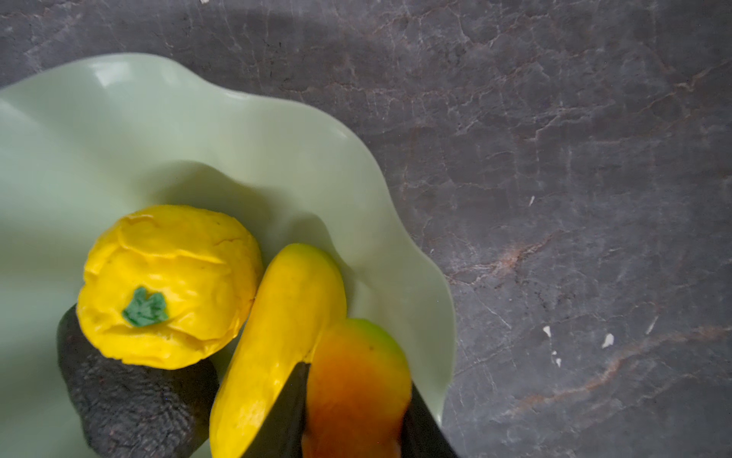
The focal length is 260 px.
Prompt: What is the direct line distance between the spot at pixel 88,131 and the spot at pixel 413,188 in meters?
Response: 0.152

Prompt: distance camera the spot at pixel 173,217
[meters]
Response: 0.107

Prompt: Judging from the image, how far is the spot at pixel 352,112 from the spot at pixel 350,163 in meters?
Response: 0.066

